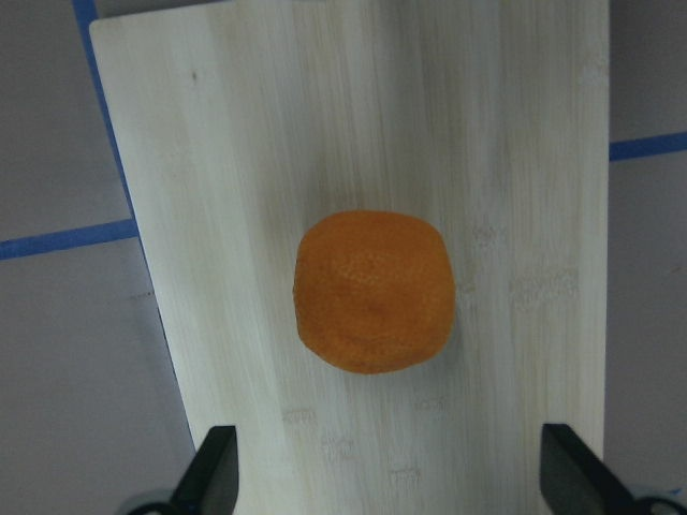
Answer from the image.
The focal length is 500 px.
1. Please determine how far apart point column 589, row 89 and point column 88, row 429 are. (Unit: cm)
About 32.8 centimetres
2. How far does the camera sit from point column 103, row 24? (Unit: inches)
About 8.7 inches
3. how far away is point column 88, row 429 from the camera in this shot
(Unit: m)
About 0.289 metres
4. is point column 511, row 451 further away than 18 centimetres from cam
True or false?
True
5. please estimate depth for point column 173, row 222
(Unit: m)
About 0.246 metres
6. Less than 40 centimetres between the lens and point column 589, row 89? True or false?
True
